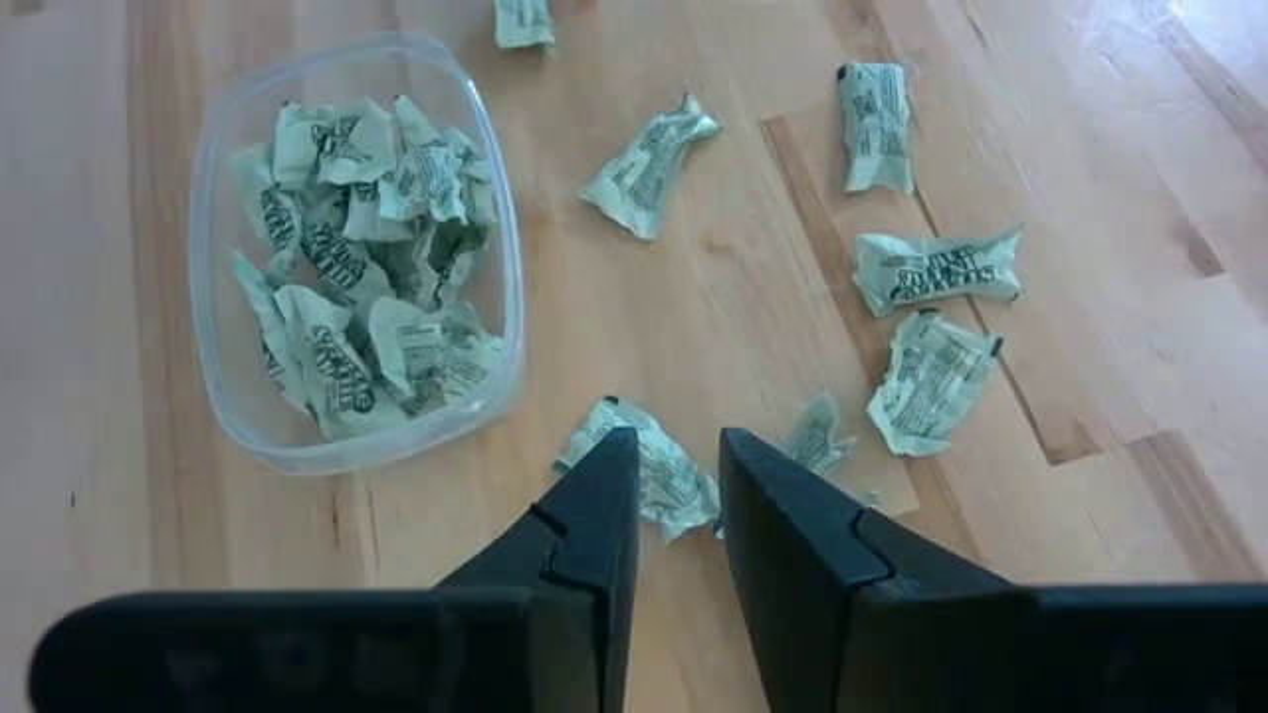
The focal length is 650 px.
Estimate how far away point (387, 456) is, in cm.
17.9
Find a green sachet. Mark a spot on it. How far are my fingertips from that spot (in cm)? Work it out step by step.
Where the fingertips would meet: at (693, 463), depth ≈ 10.9 cm
Green sachet: at (940, 355), depth ≈ 21.4 cm
Ahead = object depth - fingertip depth = 21.4 - 10.9 = 10.5 cm
Right of the fingertips ≈ 9.2 cm
Down from the fingertips ≈ -1.8 cm
Distance = √(ahead² + right² + down²) = √(10.5² + 9.2² + (-1.8)²) = 14.1 cm
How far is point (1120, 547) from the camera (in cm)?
19.4
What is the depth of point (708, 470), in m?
0.211
